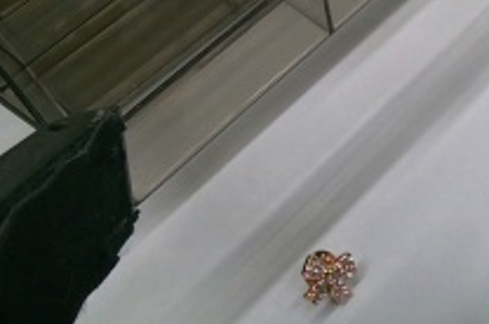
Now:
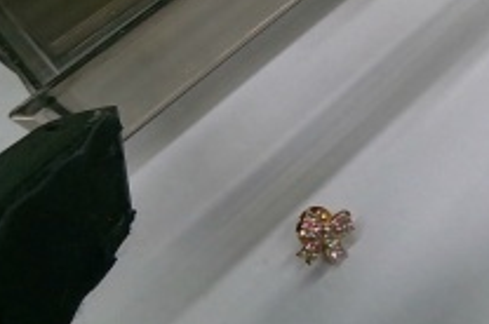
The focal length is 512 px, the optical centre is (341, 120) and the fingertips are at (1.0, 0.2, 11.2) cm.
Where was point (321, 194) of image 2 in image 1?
[326, 239]
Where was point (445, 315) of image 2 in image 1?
out of view
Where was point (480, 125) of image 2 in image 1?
[473, 166]
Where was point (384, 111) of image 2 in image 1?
[382, 158]
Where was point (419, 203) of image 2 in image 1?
[418, 242]
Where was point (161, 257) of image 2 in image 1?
[182, 302]
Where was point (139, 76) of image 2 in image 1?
[161, 137]
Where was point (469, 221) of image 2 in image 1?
[466, 258]
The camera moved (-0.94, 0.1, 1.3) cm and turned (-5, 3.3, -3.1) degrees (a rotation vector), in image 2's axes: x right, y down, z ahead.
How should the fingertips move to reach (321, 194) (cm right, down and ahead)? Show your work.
Match in image 1: (326, 239)
Lens distortion: small
Without the rotation = (326, 239) rotated by (5, -3.3, 3.1) degrees = (292, 191)
Shift in x = 292 - 321 = -29 px
Pixels from centre = 292 - 341 = -49 px
Depth = (focal length * move right - pixels from centre * move ahead) / shift = (512 * (-0.94) - (-49) * 1.3) / (-29) = (-481.28 - (-63.7)) / (-29) = -417.58 / (-29) = 14.4 cm
Right of the camera = (x - centre x) * depth / focal length = (321 - 341) * 14.4 / 512 = -0.6 cm
Down from the camera = (y - centre y) * depth / focal length = (194 - 120) * 14.4 / 512 = 2.1 cm
From the fingertips = (right, down, depth) - fingertips = (-0.6, 2.1, 14.4) - (1.0, 0.2, 11.2) = (-1.6, 1.9, 3.2) cm
Is that point where the fingertips would close? no
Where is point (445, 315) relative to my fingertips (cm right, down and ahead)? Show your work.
Match in image 1: out of view, so can't triangulate
Depth: about 12.7 cm
Right of the camera = (x - centre x) * depth / focal length = (445 - 341) * 12.7 / 512 = 2.6 cm
Down from the camera = (y - centre y) * depth / focal length = (315 - 120) * 12.7 / 512 = 4.8 cm
From the fingertips = (right, down, depth) - fingertips = (2.6, 4.8, 12.7) - (1.0, 0.2, 11.2) = (1.6, 4.6, 1.5) cm
Is that point where the fingertips would close? no
